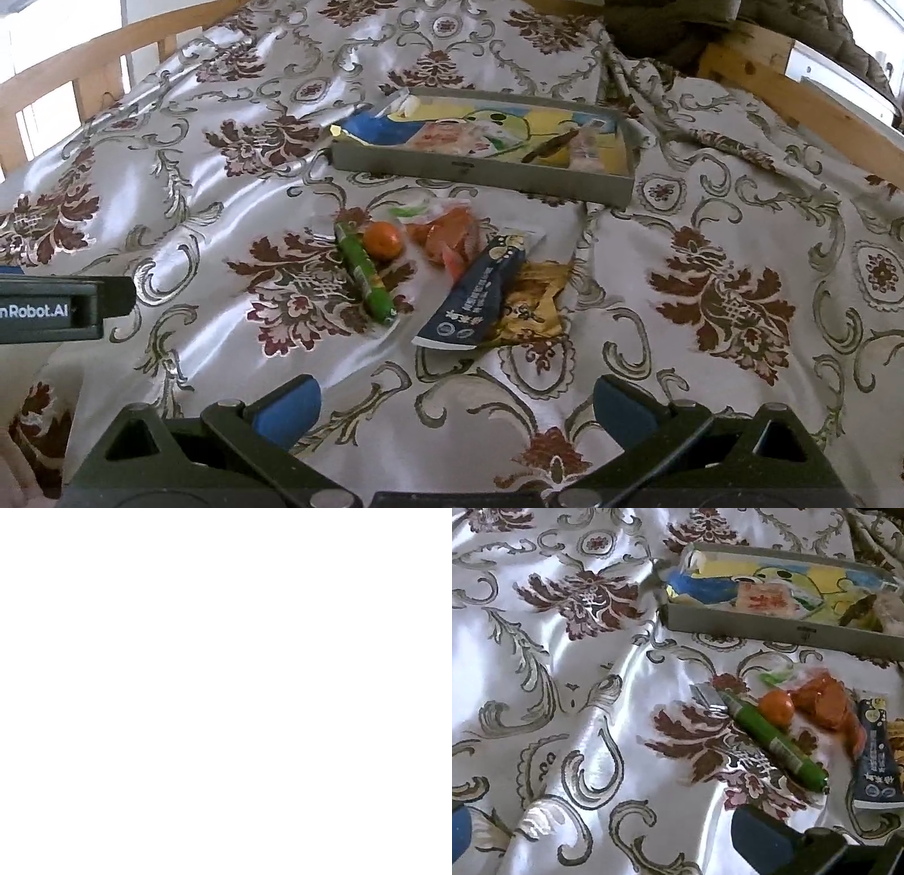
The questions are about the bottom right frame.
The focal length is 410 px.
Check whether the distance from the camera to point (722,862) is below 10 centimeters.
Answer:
No.
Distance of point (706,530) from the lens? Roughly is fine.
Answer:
Approximately 70 centimeters.
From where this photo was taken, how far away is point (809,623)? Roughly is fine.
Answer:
Approximately 45 centimeters.
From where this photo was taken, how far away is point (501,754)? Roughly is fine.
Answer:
Approximately 26 centimeters.
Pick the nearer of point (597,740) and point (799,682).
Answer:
Point (597,740).
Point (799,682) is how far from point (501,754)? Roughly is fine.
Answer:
Approximately 30 centimeters.
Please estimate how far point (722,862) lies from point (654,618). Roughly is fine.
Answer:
Approximately 30 centimeters.
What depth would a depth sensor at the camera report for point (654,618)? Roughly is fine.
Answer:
Approximately 45 centimeters.
